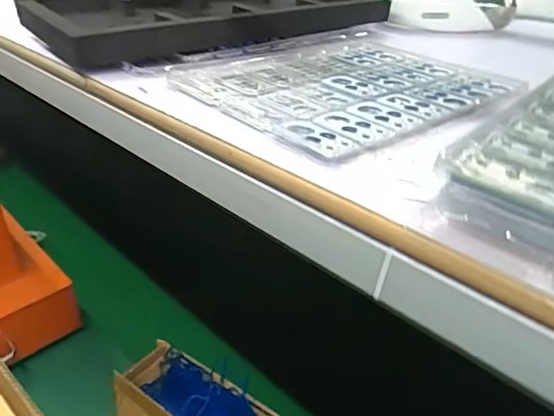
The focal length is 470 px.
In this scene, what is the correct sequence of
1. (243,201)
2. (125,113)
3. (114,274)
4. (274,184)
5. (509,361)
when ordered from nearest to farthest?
(509,361) → (274,184) → (243,201) → (125,113) → (114,274)

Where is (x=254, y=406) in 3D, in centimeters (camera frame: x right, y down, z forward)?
(-2.5, 22.0, 52.3)

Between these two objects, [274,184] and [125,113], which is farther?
[125,113]

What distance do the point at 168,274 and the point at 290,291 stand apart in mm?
378

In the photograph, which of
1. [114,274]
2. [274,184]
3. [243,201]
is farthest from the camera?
[114,274]

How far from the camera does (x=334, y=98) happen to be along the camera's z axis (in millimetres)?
466

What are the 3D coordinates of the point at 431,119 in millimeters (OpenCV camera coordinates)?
(139, -80, 431)

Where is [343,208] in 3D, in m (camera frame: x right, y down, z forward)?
(0.043, 0.000, 0.307)

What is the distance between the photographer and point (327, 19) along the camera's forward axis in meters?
0.659

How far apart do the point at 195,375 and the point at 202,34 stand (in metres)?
0.407

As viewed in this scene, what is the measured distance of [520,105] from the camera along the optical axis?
369mm

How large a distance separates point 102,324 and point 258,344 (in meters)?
0.531

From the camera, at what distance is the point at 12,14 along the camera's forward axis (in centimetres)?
98.7

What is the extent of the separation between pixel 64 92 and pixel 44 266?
0.340m

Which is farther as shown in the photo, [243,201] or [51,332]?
[51,332]

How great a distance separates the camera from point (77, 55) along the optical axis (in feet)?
1.630

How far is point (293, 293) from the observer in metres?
1.272

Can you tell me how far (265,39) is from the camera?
594mm

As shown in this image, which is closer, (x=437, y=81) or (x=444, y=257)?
(x=444, y=257)

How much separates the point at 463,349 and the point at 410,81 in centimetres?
34.1

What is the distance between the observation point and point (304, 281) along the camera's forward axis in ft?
4.122

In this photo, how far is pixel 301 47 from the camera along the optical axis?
0.622 meters

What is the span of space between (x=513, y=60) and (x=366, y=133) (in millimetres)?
411
